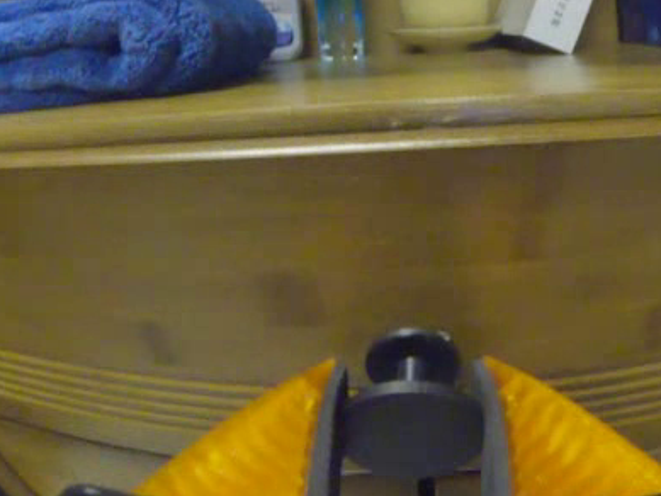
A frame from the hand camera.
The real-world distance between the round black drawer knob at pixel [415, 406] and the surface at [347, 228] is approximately 2.2 inches.
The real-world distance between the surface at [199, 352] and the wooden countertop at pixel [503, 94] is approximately 5.2 inches.
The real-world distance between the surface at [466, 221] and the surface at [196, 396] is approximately 4.5 inches.
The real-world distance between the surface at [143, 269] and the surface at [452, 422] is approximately 4.0 inches.
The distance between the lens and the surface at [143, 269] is 6.5 inches.
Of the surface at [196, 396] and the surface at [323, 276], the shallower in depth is the surface at [323, 276].
